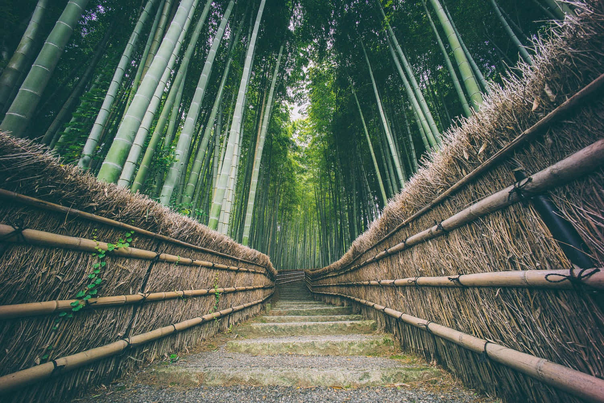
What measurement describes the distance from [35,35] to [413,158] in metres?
5.78

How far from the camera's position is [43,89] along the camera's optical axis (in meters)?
1.66

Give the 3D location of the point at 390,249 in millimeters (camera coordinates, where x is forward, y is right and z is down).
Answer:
(2201, 941, 512)

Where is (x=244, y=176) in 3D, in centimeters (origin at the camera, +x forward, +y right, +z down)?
(636, -178, -76)

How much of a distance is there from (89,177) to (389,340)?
267 cm

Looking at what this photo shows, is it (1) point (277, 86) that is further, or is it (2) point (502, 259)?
(1) point (277, 86)

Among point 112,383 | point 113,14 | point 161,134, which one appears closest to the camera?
point 112,383

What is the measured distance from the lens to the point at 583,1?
0.71m

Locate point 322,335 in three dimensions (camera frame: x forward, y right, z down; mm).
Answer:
(2361, 232, 1534)

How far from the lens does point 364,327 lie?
7.93 feet

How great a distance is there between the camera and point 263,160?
7871 mm

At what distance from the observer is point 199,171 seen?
378 centimetres

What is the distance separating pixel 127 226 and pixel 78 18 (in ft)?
6.63

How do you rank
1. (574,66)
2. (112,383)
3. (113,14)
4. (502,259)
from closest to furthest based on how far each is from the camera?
1. (574,66)
2. (502,259)
3. (112,383)
4. (113,14)

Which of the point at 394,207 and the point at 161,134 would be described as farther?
the point at 161,134

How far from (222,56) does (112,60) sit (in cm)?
216

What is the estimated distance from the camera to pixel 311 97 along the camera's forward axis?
25.1ft

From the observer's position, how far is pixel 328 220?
38.9ft

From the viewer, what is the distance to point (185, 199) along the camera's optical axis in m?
3.82

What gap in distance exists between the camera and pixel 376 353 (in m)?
1.87

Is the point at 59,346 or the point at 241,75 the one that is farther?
the point at 241,75

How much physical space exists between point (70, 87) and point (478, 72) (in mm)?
8631

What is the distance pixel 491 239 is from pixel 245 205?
7043 mm
